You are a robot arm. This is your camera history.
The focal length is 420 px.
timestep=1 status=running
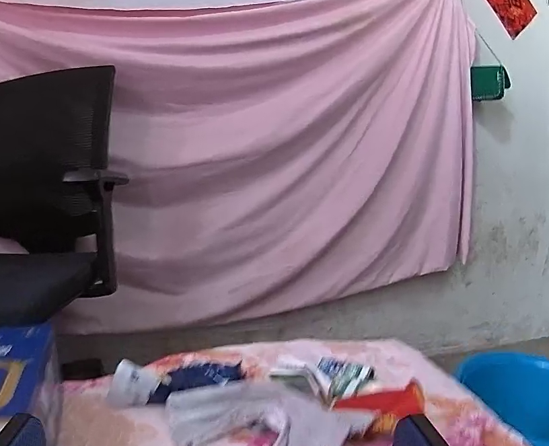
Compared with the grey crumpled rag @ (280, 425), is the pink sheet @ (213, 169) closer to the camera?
No.
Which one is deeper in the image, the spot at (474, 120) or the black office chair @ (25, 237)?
The spot at (474, 120).
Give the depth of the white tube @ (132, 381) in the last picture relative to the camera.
Roughly 321 mm.
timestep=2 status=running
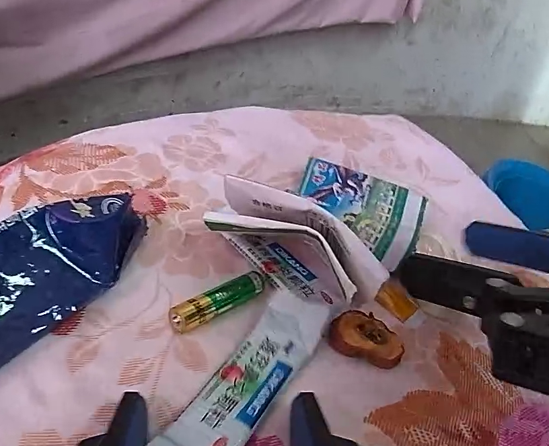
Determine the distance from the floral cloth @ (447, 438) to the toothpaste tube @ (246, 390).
Roughly 68 mm.
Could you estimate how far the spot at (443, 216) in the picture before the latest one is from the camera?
Roughly 1395 mm.
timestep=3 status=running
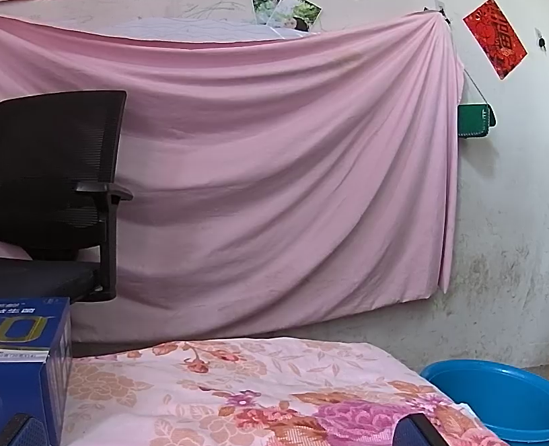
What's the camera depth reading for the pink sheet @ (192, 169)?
Roughly 1251 mm.
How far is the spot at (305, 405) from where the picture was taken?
Roughly 360 mm.
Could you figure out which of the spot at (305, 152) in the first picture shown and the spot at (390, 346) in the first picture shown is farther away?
The spot at (305, 152) in the first picture shown.
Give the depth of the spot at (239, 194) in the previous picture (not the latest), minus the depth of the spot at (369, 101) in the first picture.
-1147 mm.
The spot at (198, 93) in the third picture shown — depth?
Roughly 1232 mm.
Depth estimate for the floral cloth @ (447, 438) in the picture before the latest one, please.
Roughly 112 mm.
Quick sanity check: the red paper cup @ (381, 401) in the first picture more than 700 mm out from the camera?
No.
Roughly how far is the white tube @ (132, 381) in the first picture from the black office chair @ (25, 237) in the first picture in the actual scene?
Roughly 864 mm.
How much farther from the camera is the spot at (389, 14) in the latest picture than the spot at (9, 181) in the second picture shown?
1305 mm.
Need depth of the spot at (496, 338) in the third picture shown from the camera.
Roughly 1752 mm.
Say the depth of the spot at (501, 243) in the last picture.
Roughly 1707 mm.
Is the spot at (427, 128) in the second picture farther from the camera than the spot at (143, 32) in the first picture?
Yes.
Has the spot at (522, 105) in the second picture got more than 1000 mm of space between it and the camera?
Yes.
